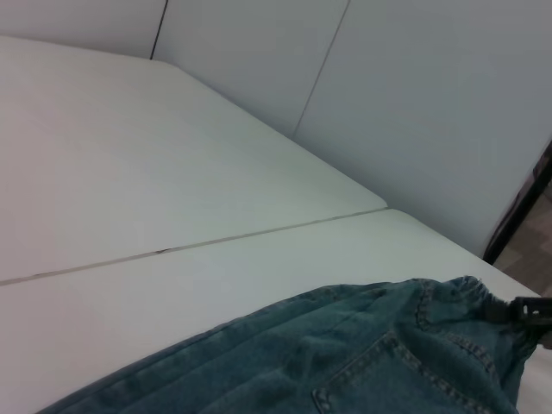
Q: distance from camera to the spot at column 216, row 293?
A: about 44.2 cm
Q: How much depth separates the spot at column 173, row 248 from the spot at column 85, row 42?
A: about 53.8 cm
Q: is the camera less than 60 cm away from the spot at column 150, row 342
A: yes
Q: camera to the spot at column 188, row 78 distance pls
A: about 110.8 cm
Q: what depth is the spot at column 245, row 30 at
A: about 103.5 cm
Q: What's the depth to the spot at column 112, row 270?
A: about 41.9 cm
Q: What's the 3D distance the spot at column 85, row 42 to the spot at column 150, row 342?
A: about 82.2 cm
